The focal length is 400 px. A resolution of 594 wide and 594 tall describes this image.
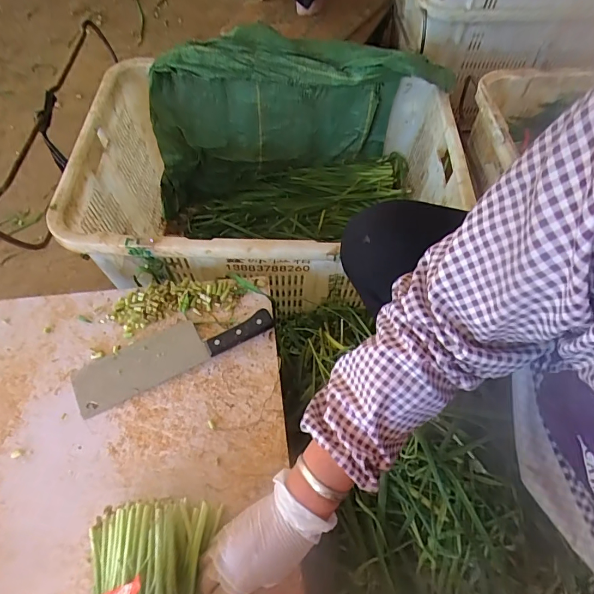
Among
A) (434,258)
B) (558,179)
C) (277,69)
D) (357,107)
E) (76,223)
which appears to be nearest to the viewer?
(558,179)

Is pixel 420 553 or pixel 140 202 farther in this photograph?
pixel 140 202

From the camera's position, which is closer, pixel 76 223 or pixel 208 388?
pixel 208 388

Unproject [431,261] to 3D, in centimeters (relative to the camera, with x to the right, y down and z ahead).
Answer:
(12.2, -3.2, 36.7)

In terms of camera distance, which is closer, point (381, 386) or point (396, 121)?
point (381, 386)

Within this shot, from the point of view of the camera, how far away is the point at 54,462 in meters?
0.485

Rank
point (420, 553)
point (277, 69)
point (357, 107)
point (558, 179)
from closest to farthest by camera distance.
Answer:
point (558, 179) → point (420, 553) → point (277, 69) → point (357, 107)

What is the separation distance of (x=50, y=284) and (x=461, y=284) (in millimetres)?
963

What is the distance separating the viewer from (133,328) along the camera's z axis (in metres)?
0.567

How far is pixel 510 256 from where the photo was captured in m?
0.281

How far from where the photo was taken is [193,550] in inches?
15.58

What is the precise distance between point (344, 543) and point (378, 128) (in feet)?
2.611

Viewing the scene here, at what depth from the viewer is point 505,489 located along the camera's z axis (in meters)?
0.506

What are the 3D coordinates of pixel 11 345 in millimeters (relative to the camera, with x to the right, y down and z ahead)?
(-389, 66, 552)

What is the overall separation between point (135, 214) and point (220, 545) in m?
0.667

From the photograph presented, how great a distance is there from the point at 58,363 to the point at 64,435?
96 mm

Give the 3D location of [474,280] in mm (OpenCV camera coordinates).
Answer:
(139, -13, 316)

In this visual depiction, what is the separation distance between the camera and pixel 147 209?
2.978 ft

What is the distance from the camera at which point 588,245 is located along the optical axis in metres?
0.212

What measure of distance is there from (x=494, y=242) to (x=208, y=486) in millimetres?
407

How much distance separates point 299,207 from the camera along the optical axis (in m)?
0.911

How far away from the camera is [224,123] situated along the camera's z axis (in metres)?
0.812

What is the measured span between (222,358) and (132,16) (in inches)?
50.76
